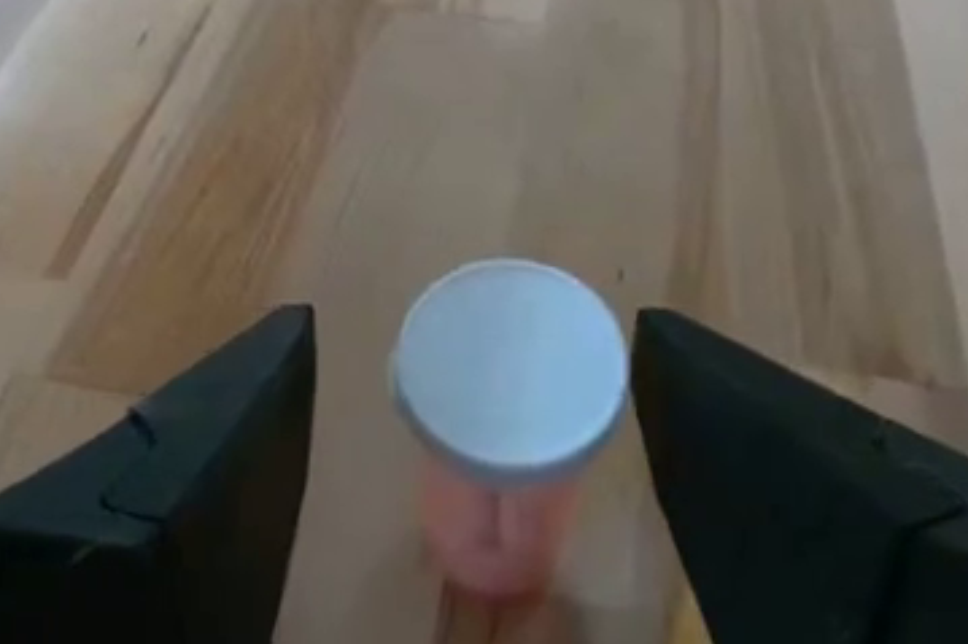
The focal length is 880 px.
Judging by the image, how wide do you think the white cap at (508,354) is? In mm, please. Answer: 26
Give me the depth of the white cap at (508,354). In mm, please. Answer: 97
